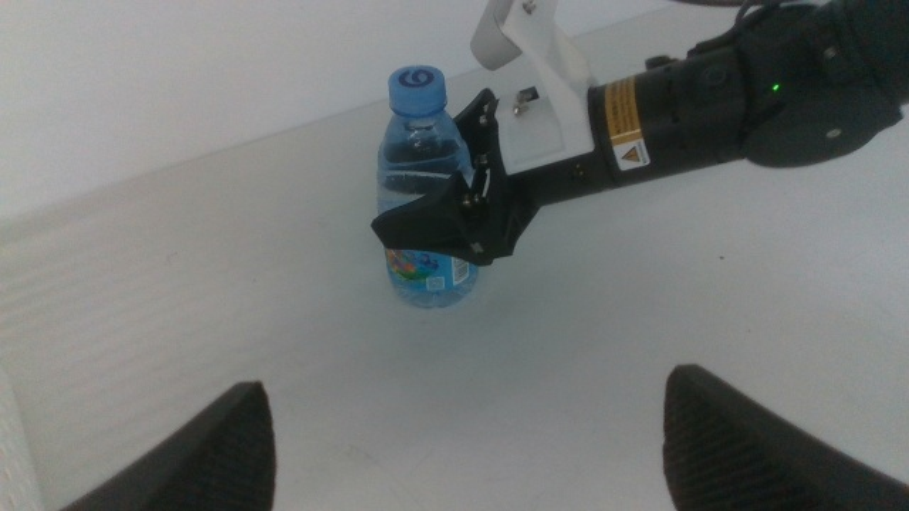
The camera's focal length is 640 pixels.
The lateral offset of the blue cap near x=418, y=91 from the gripper fingertips is 0.023 m to the left.
In the gripper's forward direction, the gap from the tips to the blue cap near x=418, y=91 measures 0.258 m.
Relative to where the jaws point in the wrist view, the blue cap near x=418, y=91 is 0.030 m up.
